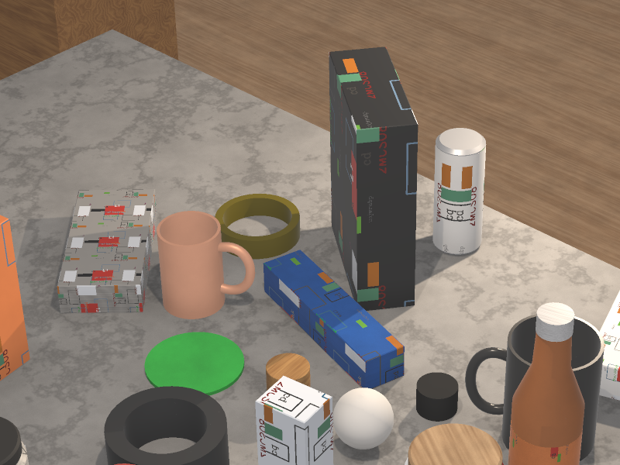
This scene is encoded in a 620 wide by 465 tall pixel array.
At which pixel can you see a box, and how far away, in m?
(334,320), 1.634 m

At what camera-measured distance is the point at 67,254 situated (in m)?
1.741

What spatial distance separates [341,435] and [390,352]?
11.8 centimetres

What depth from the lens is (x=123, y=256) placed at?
1737 millimetres

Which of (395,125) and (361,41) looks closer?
(395,125)

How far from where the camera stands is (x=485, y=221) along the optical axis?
1.841 metres

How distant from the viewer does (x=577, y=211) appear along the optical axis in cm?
315.1

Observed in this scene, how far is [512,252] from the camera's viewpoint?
5.873 feet

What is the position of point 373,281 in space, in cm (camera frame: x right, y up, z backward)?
(6.5, -5.0, -168.8)

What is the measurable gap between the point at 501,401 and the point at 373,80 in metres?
0.346

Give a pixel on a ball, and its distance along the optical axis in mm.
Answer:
(363,418), 1498 mm

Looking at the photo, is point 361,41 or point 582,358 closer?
point 582,358

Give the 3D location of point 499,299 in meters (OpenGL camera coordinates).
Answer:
(0.198, -0.070, -1.720)

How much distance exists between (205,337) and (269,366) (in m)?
0.119

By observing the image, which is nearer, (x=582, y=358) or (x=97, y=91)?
(x=582, y=358)

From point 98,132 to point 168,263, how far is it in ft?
1.295

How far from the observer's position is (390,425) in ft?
4.967

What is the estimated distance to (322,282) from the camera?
5.534 ft

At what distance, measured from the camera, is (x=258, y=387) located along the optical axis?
161.0cm
